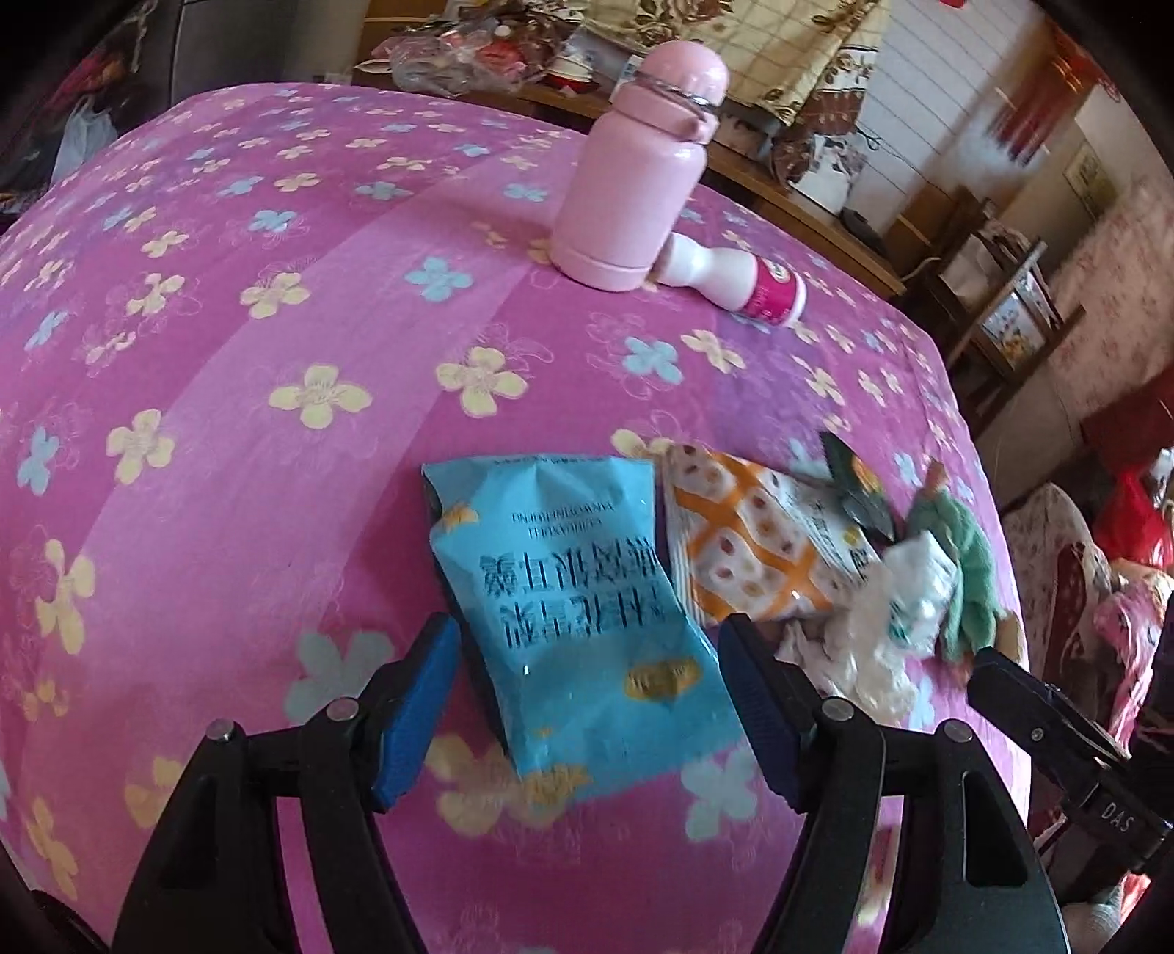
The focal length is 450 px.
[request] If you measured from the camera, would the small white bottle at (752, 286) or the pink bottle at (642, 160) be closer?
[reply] pink bottle
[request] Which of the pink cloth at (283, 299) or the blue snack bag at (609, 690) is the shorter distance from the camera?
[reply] blue snack bag
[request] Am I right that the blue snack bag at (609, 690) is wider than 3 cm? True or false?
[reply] True.
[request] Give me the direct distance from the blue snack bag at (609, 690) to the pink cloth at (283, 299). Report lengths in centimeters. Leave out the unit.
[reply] 23.2
